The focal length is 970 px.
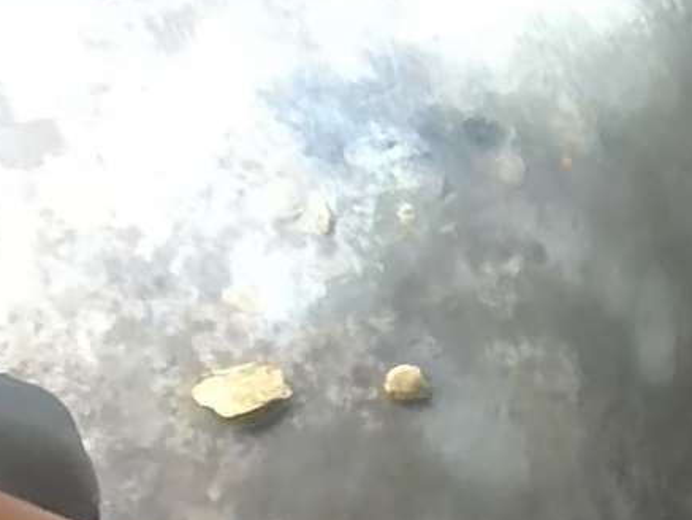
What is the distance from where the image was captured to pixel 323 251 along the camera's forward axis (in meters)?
0.77

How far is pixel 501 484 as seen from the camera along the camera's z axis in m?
0.70

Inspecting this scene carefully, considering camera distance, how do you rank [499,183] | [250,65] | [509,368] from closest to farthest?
[509,368]
[499,183]
[250,65]

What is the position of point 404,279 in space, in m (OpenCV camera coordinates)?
(0.045, 0.015, 0.745)

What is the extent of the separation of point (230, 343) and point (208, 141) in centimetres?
18.9

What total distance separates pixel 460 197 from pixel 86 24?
0.35 metres

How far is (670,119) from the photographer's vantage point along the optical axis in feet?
2.63

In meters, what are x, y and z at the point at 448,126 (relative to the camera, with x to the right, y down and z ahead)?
(0.085, -0.110, 0.795)

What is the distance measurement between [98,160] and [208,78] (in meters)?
0.13

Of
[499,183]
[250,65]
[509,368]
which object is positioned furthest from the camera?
[250,65]

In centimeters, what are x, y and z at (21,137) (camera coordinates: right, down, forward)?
(-26.6, -10.1, 81.7)

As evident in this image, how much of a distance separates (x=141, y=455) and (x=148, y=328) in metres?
0.09

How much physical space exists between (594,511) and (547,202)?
0.25 meters

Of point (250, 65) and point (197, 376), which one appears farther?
point (250, 65)

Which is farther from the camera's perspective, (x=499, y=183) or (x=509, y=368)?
(x=499, y=183)

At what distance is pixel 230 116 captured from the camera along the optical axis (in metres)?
0.82

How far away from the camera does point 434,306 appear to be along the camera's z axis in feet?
2.42

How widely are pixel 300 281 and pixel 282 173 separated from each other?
9.4cm

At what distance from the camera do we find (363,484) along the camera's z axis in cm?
70.2

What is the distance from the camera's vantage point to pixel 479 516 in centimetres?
69.9

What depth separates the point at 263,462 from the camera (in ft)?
2.32

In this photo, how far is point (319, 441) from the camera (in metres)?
0.71
